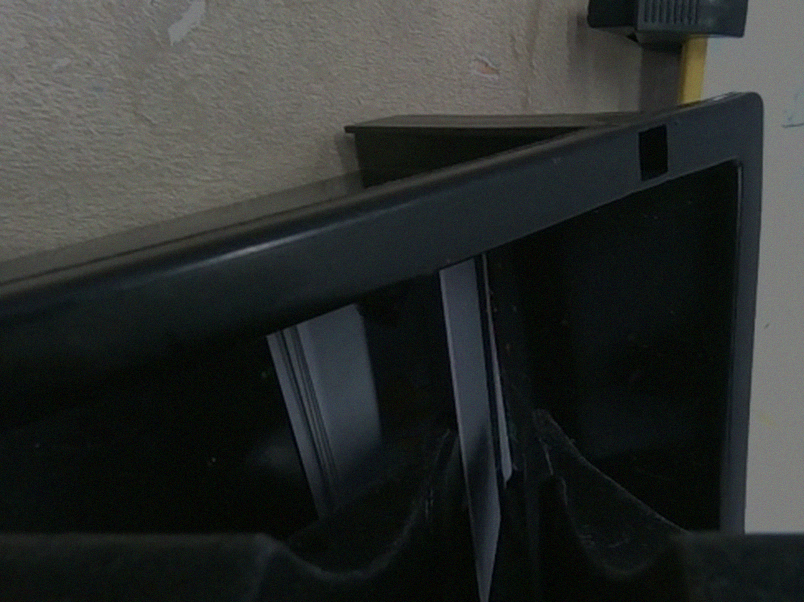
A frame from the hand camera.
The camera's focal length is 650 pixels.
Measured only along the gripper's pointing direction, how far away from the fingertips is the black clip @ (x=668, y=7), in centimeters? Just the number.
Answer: 8.8
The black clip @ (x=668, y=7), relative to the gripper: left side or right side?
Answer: right
